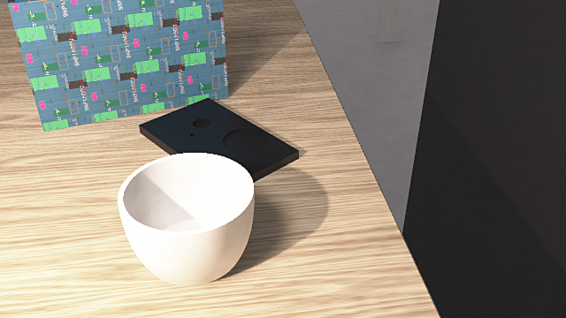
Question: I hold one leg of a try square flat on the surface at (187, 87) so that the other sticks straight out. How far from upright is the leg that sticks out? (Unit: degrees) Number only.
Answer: 90

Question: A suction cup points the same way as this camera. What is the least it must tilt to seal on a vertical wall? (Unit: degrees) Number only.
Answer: 34

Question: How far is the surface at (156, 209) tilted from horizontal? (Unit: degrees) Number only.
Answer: 75

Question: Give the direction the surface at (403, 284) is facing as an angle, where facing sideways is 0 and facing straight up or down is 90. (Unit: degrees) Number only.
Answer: 90

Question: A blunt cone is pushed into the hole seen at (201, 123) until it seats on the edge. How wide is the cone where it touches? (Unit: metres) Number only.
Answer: 0.023

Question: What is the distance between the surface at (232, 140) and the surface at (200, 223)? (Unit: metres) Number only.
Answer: 0.145

